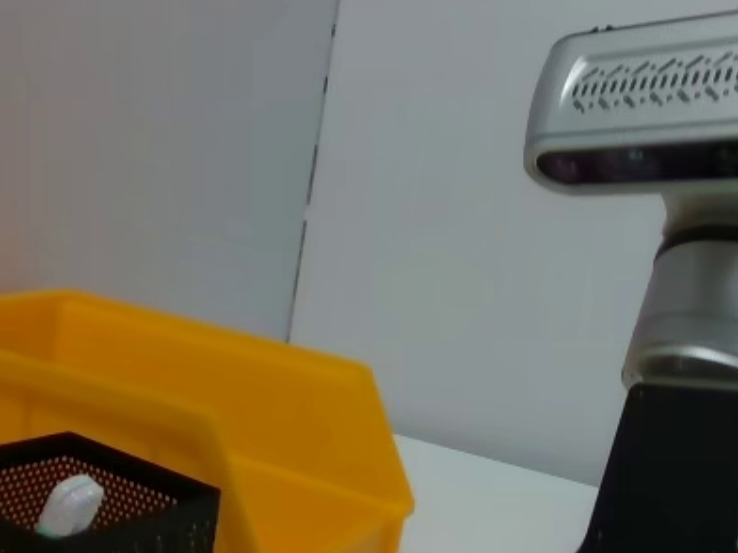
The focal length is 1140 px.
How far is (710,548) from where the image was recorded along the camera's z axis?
31.3 centimetres

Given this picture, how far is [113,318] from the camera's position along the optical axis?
598 mm

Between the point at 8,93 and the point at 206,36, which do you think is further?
the point at 206,36

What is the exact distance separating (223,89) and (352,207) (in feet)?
0.635

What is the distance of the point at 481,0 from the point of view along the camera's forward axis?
2.897 ft

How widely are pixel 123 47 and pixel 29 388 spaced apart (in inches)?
10.42

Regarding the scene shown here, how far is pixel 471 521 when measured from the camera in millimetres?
721

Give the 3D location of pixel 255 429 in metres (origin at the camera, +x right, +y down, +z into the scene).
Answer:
(-0.056, 0.076, 0.561)

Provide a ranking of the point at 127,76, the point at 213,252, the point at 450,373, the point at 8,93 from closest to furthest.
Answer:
the point at 8,93, the point at 127,76, the point at 213,252, the point at 450,373

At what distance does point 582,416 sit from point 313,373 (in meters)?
0.385

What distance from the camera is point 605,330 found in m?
0.867

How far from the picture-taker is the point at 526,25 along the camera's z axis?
2.863ft

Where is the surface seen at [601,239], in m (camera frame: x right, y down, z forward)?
(0.174, -0.027, 0.864)

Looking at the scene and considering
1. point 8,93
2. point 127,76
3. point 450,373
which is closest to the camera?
point 8,93

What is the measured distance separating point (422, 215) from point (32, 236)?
37.4cm

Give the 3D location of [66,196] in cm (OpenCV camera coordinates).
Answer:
(-16.6, -4.4, 63.2)

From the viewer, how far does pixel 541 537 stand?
0.712 metres

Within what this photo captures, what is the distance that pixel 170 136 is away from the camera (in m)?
0.719

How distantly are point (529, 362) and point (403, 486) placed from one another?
37.0 centimetres

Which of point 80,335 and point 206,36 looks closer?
point 80,335

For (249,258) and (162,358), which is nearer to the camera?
(162,358)

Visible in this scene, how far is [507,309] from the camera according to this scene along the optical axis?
892mm

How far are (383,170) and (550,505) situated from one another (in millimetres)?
300
